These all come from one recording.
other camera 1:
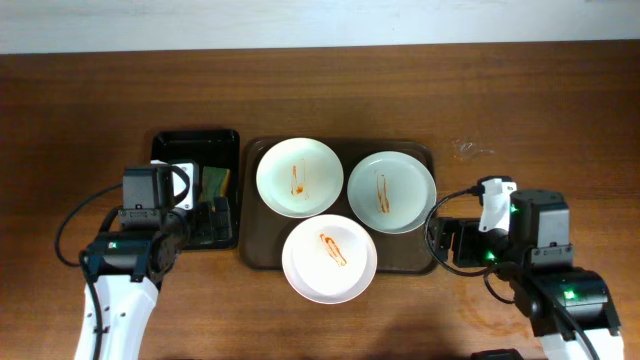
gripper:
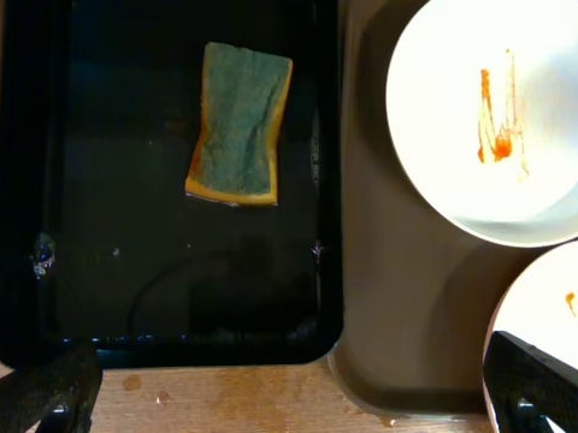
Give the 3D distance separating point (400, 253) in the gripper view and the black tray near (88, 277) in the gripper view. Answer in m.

0.20

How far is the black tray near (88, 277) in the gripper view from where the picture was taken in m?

0.24

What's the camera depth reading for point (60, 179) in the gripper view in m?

0.25

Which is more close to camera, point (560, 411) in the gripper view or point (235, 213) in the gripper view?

point (560, 411) in the gripper view

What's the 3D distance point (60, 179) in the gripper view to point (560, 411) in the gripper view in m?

0.27

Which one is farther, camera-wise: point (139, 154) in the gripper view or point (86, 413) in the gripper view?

point (139, 154) in the gripper view

